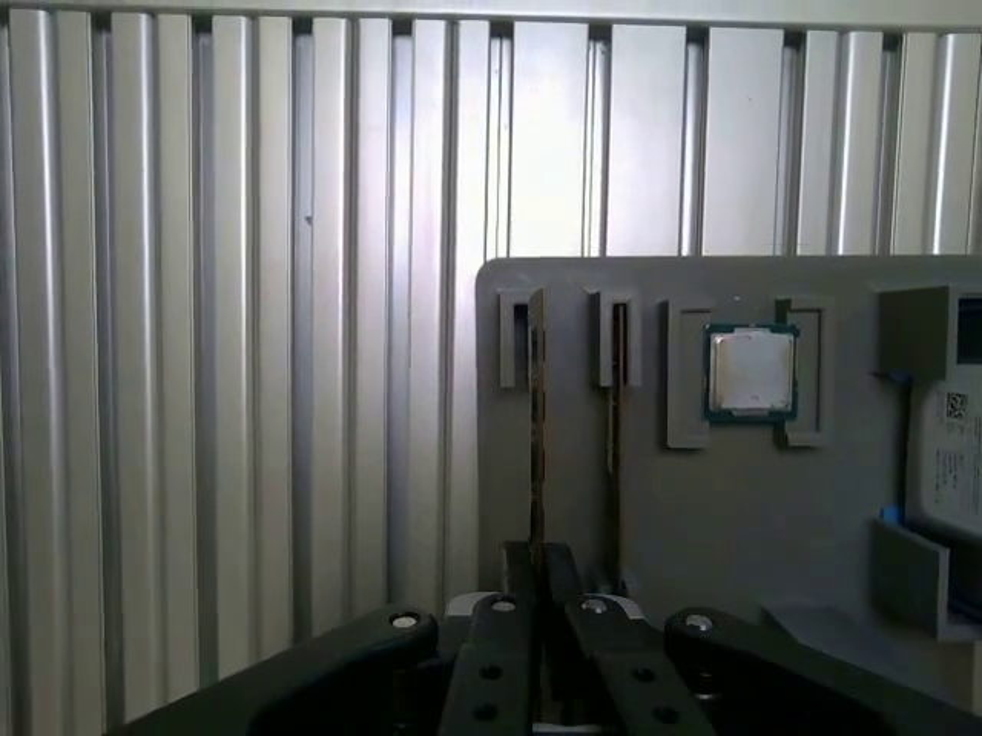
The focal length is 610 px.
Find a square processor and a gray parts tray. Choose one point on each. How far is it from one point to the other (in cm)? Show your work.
Square processor: pixel (752, 382), depth: about 22.9 cm
Gray parts tray: pixel (744, 517), depth: about 24.5 cm
Gap in the image plane: about 5.5 cm
Depth gap = 24.5 - 22.9 = 1.6 cm
Straight-line distance = sqrt(gap in the image plane^2 + depth gap^2) = sqrt(5.5^2 + 1.6^2) = 5.7 cm
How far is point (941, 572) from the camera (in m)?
0.210
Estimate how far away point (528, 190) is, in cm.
24.1
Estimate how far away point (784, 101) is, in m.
0.241
